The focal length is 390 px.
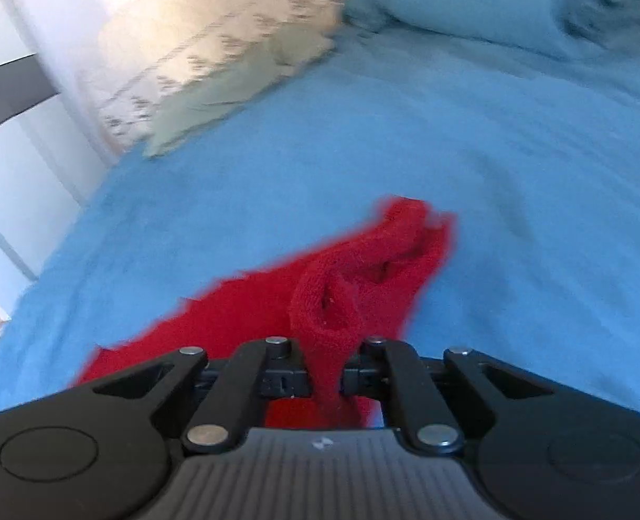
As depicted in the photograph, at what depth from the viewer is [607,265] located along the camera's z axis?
20.7cm

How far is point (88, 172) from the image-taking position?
4.953 feet

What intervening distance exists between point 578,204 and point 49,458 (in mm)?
327

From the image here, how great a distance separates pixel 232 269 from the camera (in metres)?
0.429

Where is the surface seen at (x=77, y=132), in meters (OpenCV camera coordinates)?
(-1.148, -0.585, 1.514)

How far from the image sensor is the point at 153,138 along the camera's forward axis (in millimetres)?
1161

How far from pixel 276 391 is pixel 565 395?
67mm

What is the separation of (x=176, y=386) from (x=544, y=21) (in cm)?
53.5

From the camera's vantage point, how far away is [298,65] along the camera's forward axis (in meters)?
1.050

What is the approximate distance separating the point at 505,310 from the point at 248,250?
0.297m

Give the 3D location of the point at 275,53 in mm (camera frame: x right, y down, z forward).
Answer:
(-139, -633, 1074)

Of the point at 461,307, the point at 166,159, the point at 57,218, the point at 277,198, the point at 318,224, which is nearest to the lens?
the point at 461,307

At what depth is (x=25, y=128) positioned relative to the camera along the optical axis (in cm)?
116.4

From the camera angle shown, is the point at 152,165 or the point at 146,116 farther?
the point at 146,116

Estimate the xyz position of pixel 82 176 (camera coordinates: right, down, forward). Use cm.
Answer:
(-104.8, -35.4, 145.8)

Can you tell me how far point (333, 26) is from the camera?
1.322m

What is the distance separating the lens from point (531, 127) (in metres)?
0.342

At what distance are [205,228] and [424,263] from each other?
0.381m

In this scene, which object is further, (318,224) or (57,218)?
(57,218)

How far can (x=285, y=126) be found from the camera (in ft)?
2.397

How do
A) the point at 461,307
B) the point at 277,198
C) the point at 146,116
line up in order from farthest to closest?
the point at 146,116 > the point at 277,198 > the point at 461,307

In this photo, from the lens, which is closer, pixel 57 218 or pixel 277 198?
pixel 277 198

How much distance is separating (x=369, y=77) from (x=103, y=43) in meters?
1.326
